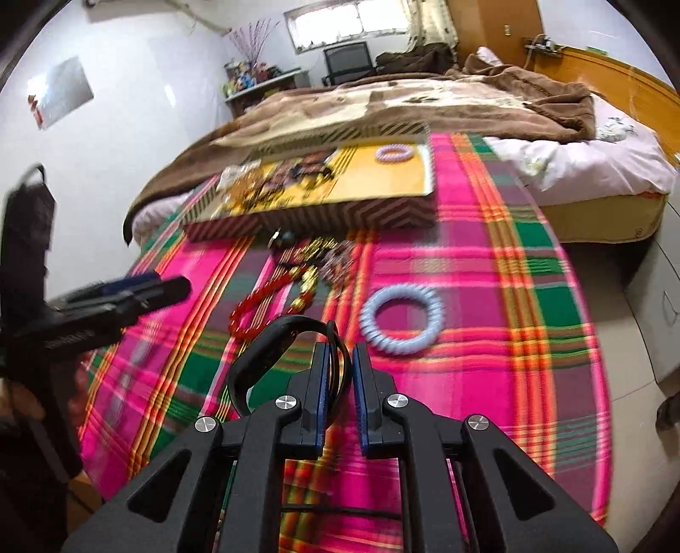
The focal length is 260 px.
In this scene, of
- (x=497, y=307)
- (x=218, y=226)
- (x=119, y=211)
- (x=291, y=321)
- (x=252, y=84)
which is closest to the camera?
(x=291, y=321)

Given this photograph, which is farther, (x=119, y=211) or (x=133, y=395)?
(x=119, y=211)

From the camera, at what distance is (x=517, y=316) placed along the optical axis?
0.147m

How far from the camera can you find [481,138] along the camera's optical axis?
340 mm

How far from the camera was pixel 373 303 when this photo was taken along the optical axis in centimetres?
18.0

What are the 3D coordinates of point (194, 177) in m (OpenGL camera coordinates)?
(-0.409, 0.308, -0.618)

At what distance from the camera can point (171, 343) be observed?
213 millimetres

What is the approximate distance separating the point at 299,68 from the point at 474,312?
9.315ft

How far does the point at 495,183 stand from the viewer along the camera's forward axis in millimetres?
247

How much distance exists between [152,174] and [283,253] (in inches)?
66.56

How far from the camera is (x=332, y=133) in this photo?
38.8 cm

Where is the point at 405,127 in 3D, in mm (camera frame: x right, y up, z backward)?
(106, 248, -347)

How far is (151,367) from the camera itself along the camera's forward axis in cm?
19.9

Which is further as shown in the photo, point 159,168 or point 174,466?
point 159,168

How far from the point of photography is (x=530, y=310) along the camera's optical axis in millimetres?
146

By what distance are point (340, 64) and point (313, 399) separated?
2743 mm

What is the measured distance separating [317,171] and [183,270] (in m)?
0.233
